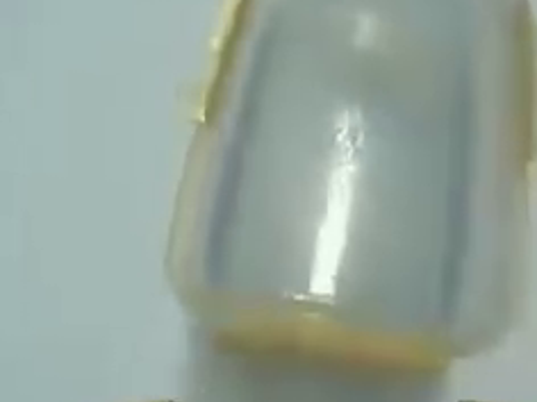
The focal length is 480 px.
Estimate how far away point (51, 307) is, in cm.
19.4
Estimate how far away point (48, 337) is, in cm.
18.9
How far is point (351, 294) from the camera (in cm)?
20.2
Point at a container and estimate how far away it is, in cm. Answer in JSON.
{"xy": [353, 203], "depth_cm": 21.5}
